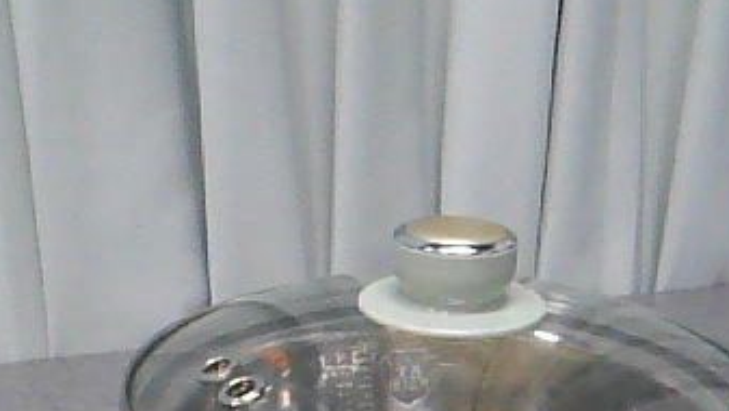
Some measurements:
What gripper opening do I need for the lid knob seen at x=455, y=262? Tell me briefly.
Maybe 43 millimeters.
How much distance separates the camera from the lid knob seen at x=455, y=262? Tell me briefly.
Somewhere near 367 millimeters.
